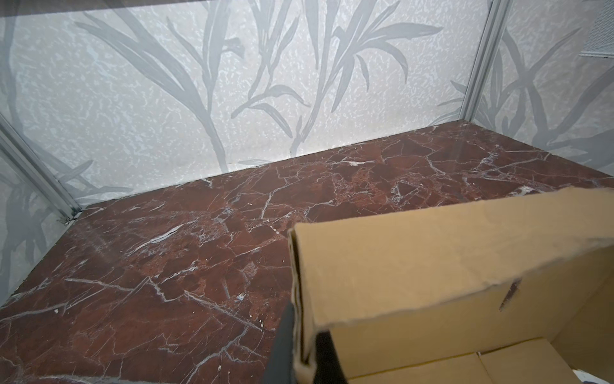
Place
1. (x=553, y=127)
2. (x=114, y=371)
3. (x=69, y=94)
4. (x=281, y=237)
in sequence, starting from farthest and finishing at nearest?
(x=553, y=127) → (x=69, y=94) → (x=281, y=237) → (x=114, y=371)

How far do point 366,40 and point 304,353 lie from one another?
0.659 meters

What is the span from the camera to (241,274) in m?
0.340

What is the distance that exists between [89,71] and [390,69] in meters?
0.713

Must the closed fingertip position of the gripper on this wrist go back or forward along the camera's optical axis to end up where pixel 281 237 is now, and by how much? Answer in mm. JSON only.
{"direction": "forward", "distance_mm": 296}

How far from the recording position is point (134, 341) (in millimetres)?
278

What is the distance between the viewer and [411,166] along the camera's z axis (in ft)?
1.723

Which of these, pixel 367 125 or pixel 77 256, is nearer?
pixel 77 256

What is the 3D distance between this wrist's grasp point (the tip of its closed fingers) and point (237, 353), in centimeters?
22.3

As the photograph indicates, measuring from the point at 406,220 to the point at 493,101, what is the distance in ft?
2.716

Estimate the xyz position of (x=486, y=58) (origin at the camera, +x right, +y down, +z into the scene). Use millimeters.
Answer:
(532, -366, 634)

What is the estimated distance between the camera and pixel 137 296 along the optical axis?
0.328m

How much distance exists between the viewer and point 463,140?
0.600 m

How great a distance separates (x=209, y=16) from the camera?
45.2cm

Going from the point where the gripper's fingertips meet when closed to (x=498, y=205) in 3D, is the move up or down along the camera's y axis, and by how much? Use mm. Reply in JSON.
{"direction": "up", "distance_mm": 45}

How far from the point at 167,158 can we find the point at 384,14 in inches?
25.71

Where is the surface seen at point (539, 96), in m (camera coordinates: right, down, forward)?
(0.602, -0.228, 0.555)

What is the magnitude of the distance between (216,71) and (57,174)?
0.449 m

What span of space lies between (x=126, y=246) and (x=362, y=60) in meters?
0.676

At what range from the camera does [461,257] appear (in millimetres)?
72

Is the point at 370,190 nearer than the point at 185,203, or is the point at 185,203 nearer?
the point at 370,190

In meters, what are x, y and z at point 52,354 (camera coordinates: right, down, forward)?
(-0.325, 0.195, 0.276)

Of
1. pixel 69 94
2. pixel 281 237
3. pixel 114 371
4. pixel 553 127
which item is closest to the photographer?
pixel 114 371

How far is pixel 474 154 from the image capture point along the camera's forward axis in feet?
1.764

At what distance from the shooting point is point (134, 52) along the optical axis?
449mm

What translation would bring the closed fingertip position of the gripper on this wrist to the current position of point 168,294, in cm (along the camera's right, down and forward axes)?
(-20.8, 9.5, 23.1)

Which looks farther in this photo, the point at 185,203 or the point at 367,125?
the point at 367,125
